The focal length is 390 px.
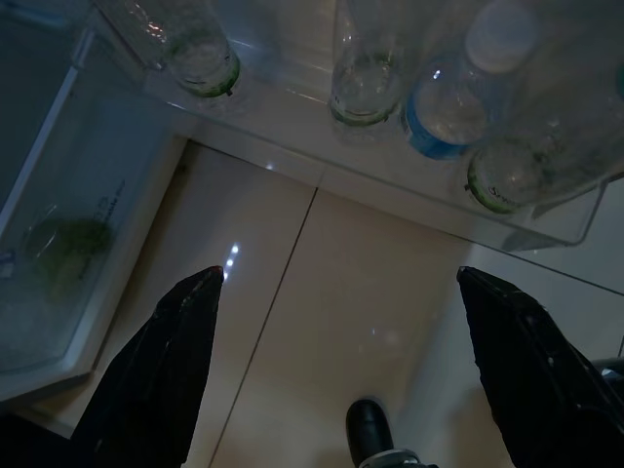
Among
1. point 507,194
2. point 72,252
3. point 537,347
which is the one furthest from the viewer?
point 72,252

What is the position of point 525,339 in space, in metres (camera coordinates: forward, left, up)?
(0.077, -0.042, -0.021)

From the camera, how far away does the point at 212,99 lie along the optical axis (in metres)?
0.39

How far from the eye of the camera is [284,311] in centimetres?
65.4

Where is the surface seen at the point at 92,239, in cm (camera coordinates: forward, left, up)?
(55.5, 31.5, -0.7)

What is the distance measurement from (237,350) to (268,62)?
1.487 feet

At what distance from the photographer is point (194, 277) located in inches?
3.95

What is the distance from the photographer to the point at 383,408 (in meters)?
0.63

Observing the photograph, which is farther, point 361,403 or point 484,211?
point 361,403

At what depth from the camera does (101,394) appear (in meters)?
0.07

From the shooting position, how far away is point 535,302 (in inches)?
3.34

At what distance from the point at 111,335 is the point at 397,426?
48.3cm

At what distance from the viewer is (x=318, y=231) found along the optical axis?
0.66m

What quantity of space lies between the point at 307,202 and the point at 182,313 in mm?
593

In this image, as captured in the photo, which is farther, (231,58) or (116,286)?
(116,286)

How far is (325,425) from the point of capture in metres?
0.64

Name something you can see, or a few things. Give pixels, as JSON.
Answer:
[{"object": "pale floor tiles", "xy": [322, 293]}]

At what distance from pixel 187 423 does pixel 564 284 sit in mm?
644
